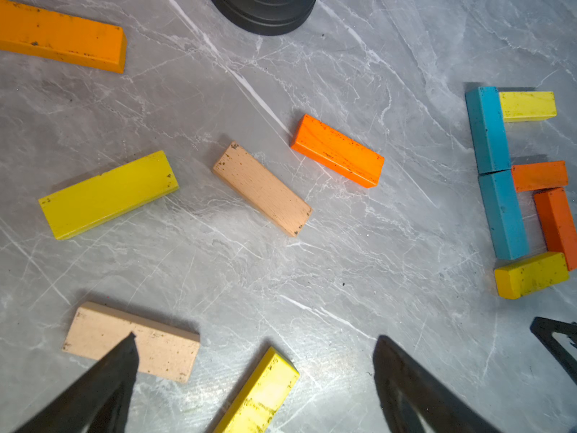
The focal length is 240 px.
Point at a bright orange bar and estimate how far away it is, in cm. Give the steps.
Location: (319, 141)
Edges: (297, 130), (380, 174)
Span in pixels = sqrt((380 - 297)^2 + (174 - 130)^2) = 94 px
True span: about 8.9 cm
Distance = focal length * true span / span in pixels = 240 * 8.9 / 94 = 22.7 cm
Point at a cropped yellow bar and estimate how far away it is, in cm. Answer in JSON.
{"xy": [117, 191], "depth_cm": 17.8}
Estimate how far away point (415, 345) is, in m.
0.24
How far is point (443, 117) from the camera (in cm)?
27.3
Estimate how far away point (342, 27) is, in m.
0.25
